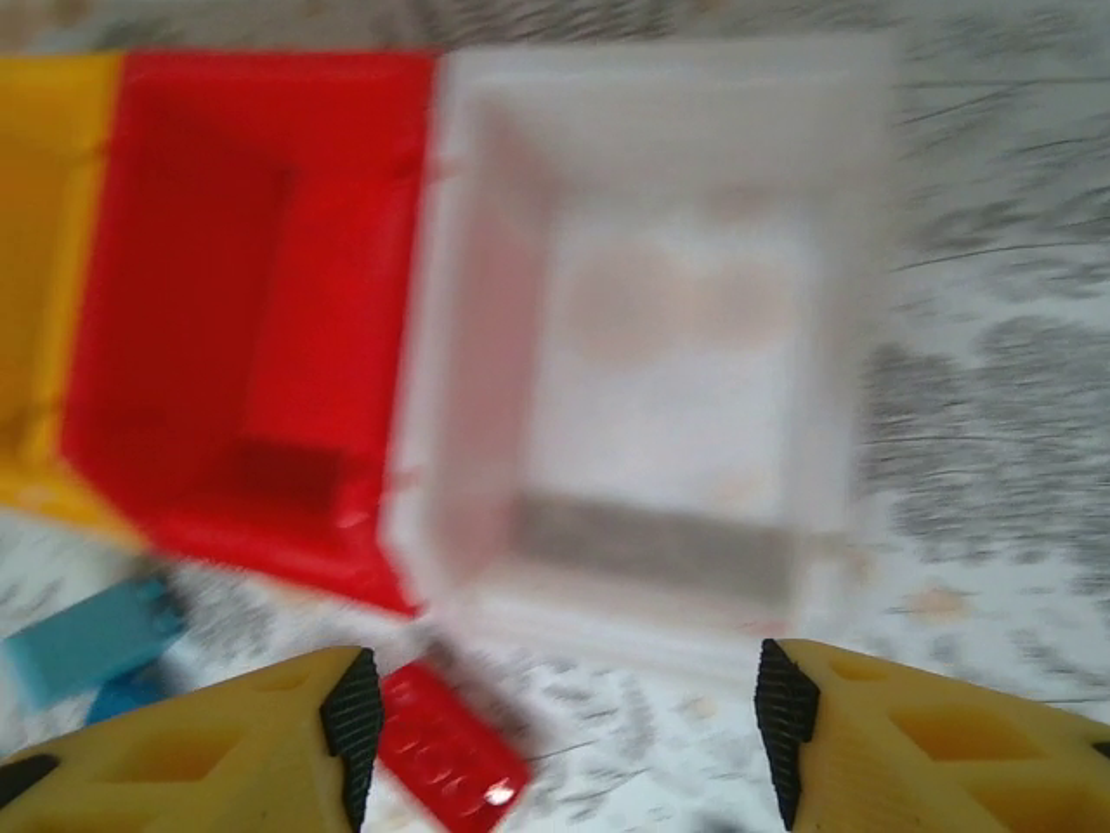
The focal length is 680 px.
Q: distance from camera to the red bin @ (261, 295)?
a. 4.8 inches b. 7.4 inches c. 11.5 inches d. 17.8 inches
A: c
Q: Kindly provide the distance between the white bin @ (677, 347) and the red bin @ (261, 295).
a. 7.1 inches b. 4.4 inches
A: a
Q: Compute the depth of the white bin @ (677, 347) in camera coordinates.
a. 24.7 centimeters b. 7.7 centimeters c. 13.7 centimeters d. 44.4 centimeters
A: a
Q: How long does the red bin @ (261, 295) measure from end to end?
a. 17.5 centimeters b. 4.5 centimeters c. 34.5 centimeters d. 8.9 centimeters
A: a
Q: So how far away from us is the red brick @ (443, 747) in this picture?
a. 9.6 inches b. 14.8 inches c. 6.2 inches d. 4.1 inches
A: a
